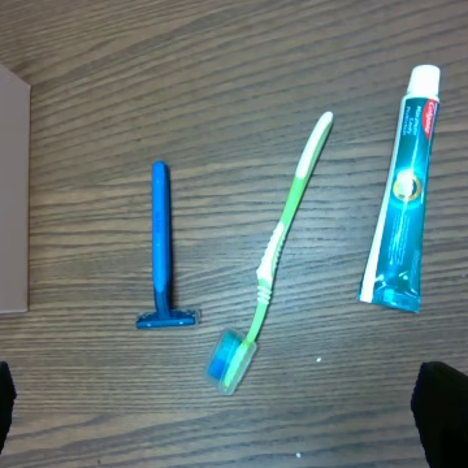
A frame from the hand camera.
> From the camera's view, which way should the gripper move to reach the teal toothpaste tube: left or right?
right
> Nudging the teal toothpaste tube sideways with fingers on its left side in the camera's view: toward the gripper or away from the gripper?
away from the gripper
